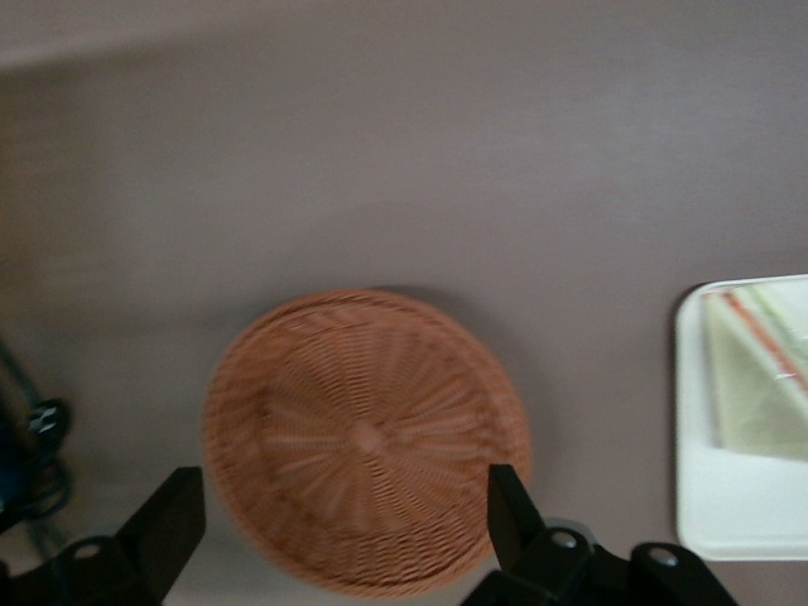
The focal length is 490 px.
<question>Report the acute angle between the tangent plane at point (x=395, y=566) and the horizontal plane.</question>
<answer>Around 61°</answer>
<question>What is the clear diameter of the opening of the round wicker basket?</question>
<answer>Around 10.7 inches</answer>
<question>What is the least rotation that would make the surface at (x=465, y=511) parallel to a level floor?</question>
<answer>Around 34°</answer>
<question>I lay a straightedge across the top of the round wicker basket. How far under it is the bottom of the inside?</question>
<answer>Around 1.8 inches</answer>
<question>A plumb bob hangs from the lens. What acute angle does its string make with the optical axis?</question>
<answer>Around 13°</answer>
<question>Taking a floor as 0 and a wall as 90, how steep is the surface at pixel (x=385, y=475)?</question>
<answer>Around 2°</answer>
